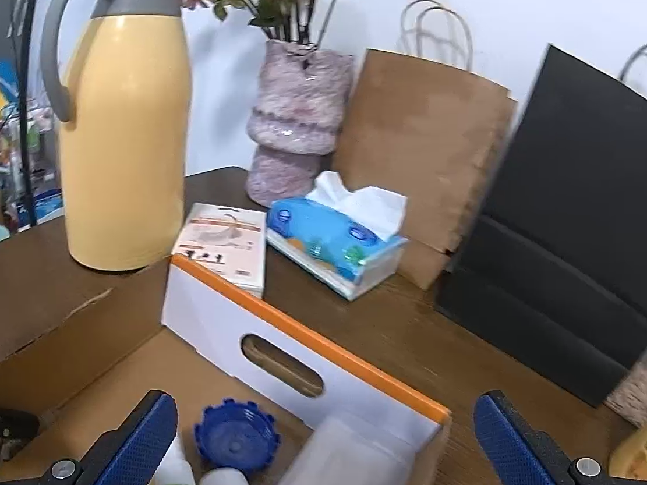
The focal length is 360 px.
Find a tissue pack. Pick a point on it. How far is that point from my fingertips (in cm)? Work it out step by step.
Where the fingertips would meet: at (328, 386), depth ≈ 12.9 cm
Tissue pack: at (339, 250), depth ≈ 36.1 cm
Forward = object depth - fingertip depth = 36.1 - 12.9 = 23.2 cm
Right of the fingertips ≈ 1.3 cm
Down from the fingertips ≈ -7.4 cm
Distance = sqrt(forward^2 + right^2 + down^2) = sqrt(23.2^2 + 1.3^2 + (-7.4)^2) = 24.4 cm
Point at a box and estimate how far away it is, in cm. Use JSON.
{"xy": [219, 342], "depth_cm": 25.3}
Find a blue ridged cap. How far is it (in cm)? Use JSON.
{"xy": [239, 436], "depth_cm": 20.4}
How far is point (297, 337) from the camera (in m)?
0.224
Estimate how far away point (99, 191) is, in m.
0.268
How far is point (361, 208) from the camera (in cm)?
42.4
